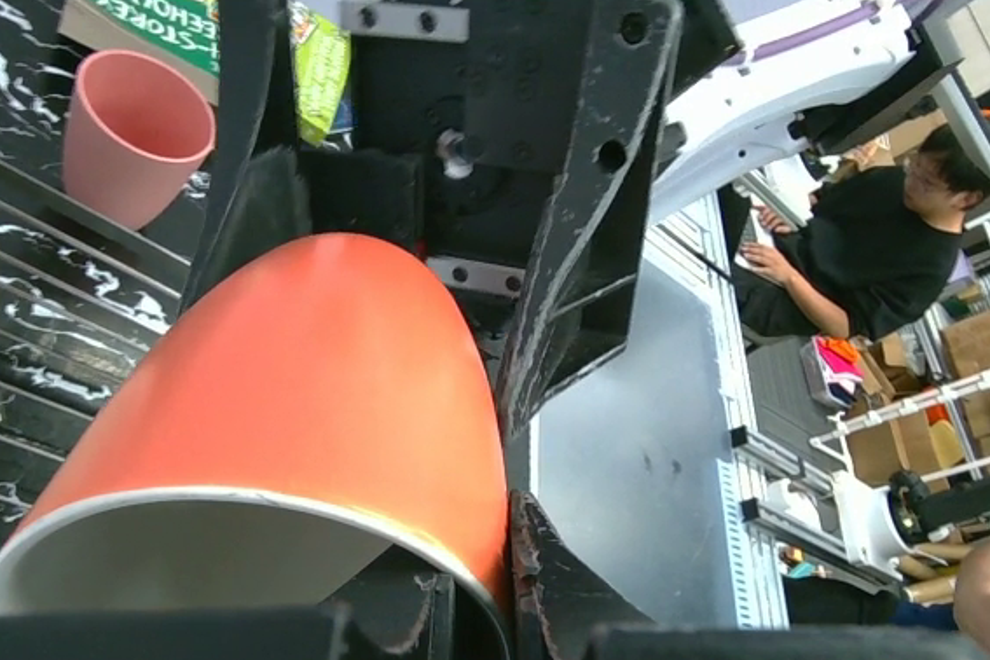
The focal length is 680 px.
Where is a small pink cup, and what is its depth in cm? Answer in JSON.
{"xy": [116, 140], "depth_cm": 39.1}
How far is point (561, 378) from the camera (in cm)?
20.4
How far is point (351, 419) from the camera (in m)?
0.10
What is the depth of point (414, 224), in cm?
22.2
